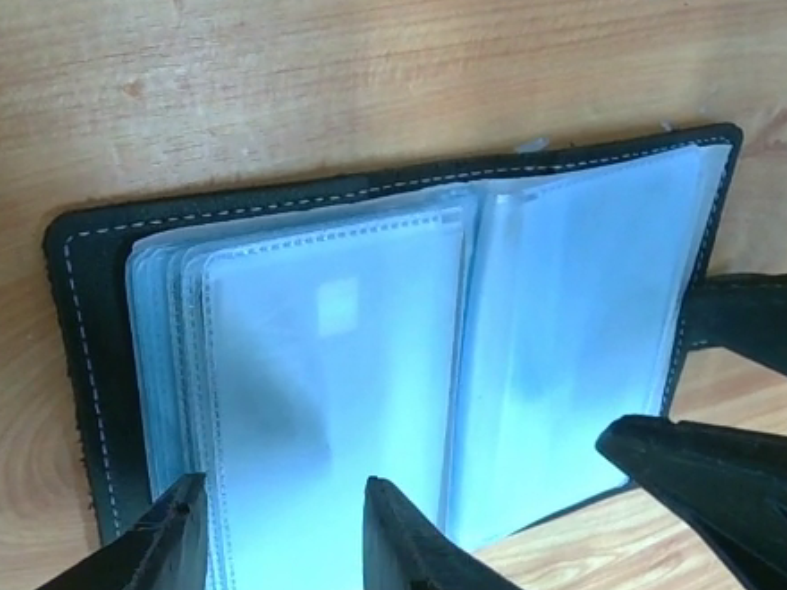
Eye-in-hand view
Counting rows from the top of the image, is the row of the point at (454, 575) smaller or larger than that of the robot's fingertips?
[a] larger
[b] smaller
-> [a]
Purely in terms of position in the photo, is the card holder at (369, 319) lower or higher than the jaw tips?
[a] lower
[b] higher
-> [b]
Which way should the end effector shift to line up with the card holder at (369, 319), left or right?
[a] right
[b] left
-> [a]
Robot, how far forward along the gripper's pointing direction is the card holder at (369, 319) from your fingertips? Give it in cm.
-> 2.4 cm
